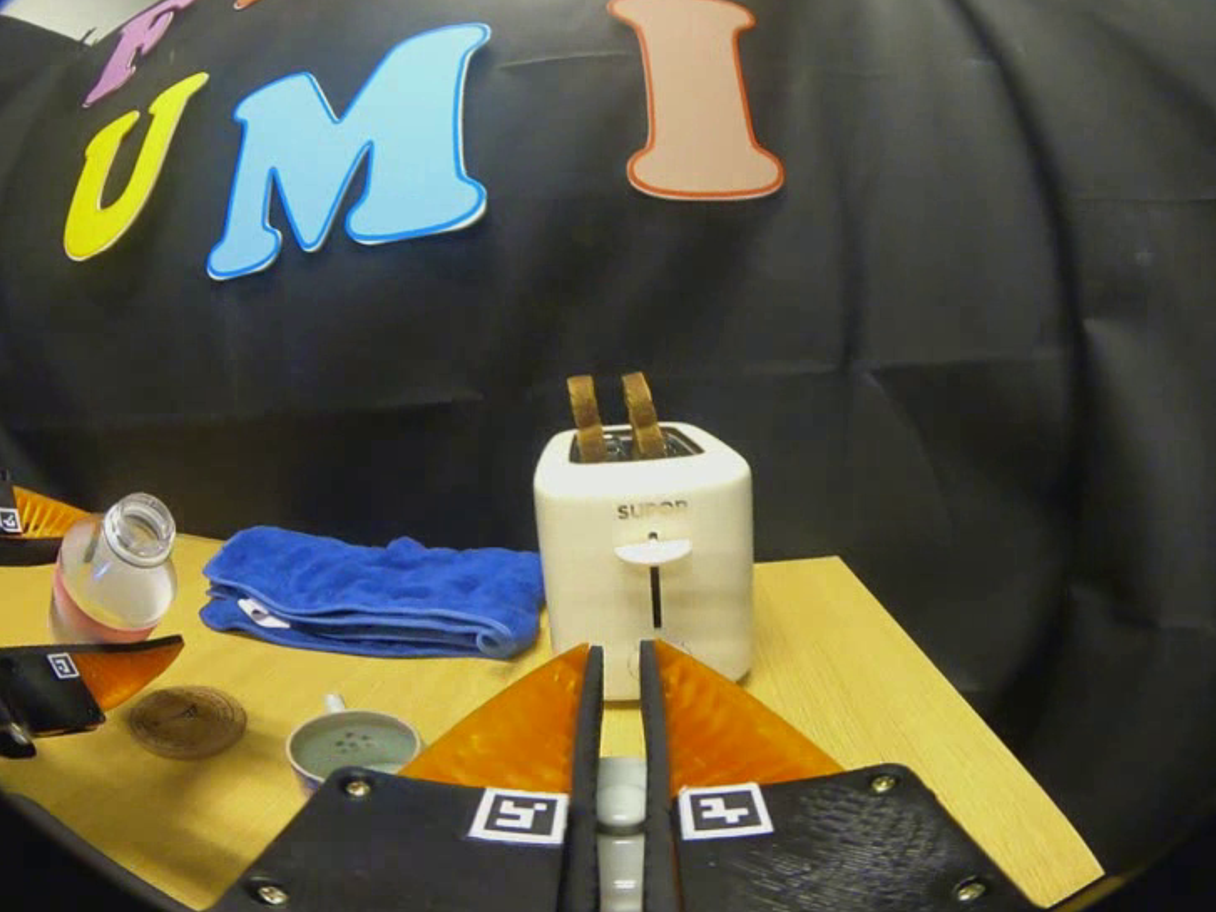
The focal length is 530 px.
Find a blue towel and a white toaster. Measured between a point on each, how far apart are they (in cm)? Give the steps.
Blue towel: at (407, 603), depth ≈ 36.6 cm
White toaster: at (646, 519), depth ≈ 26.3 cm
Difference in the image plane ≈ 20.4 cm
Depth difference = 36.6 - 26.3 = 10.3 cm
Straight-line distance = √(difference in the image plane² + depth difference²) = √(20.4² + 10.3²) = 22.9 cm
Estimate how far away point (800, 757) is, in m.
0.077
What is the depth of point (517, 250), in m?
0.473
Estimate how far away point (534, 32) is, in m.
0.450
